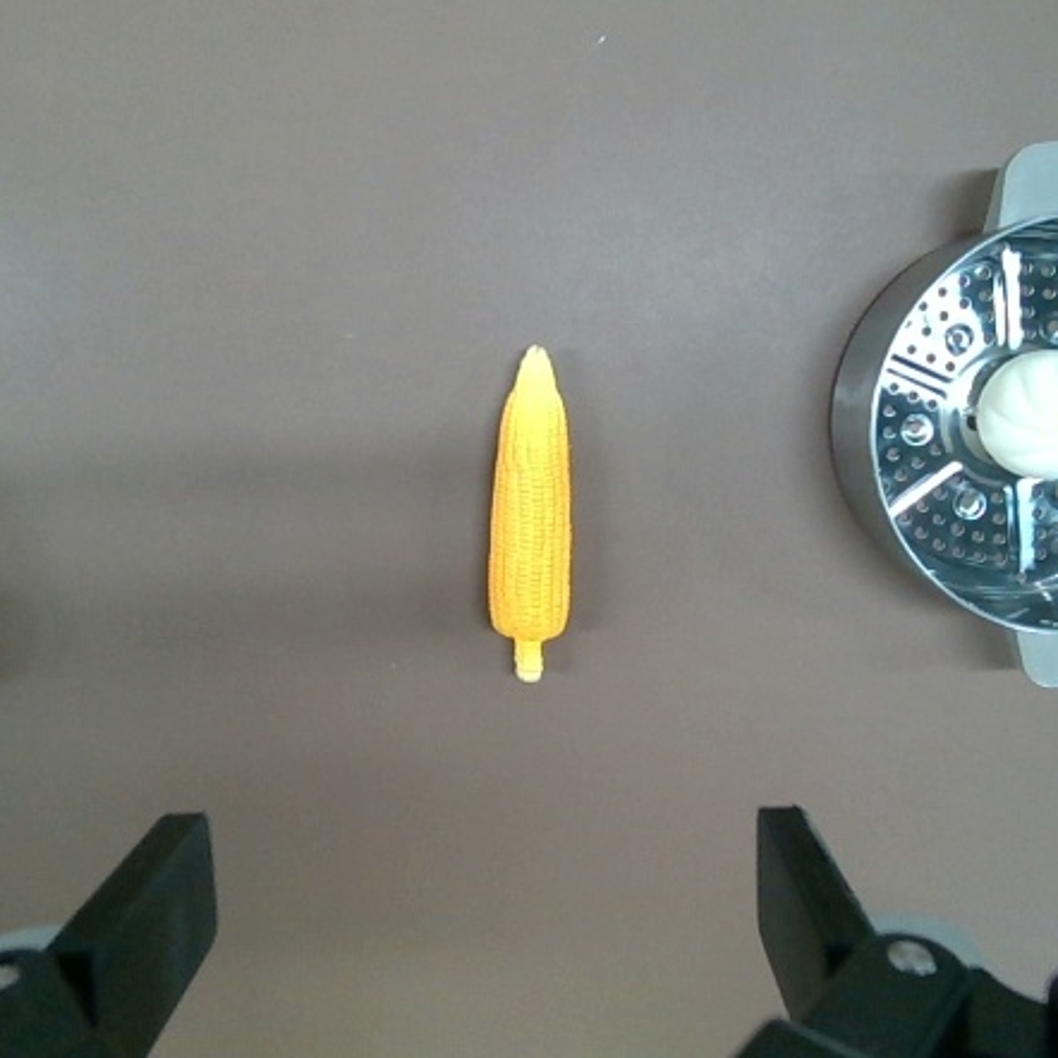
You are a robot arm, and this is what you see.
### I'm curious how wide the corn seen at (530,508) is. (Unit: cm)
4.6 cm

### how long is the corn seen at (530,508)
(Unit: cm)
20.5 cm

